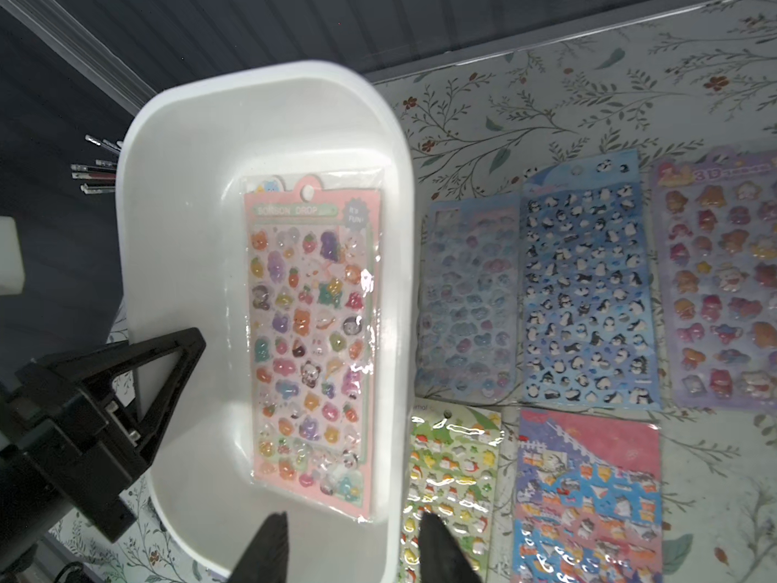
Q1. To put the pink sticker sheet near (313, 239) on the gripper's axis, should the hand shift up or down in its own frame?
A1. Move up.

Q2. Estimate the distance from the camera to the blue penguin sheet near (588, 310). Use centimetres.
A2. It's about 32.2 centimetres away.

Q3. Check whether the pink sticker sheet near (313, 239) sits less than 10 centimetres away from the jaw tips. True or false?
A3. False.

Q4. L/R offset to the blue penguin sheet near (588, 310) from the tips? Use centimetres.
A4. Close to 19.9 centimetres to the right.

